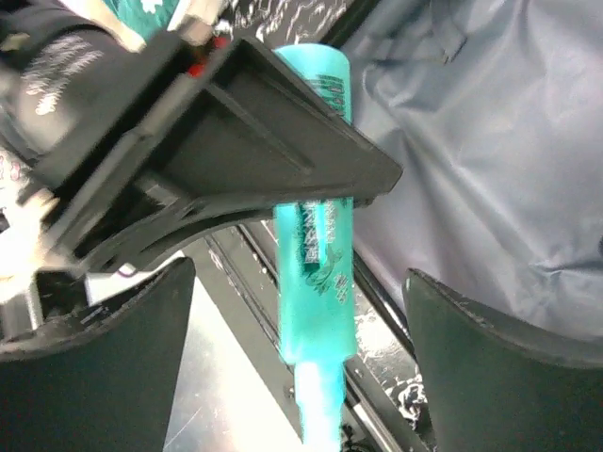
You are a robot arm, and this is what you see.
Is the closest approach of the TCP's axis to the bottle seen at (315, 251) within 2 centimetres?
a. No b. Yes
b.
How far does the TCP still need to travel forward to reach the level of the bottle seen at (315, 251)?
0.3 inches
